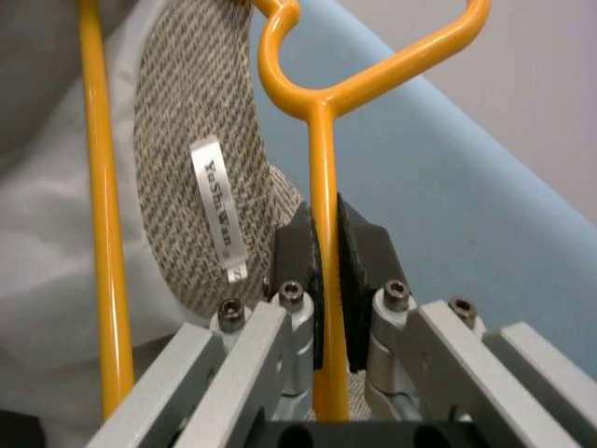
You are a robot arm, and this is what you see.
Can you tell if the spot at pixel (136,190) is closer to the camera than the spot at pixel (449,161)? Yes.
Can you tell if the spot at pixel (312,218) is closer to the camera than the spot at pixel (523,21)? Yes.
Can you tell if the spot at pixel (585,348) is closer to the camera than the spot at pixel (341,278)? No.
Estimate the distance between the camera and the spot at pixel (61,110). The spot at pixel (61,110) appears at a camera distance of 15 centimeters.
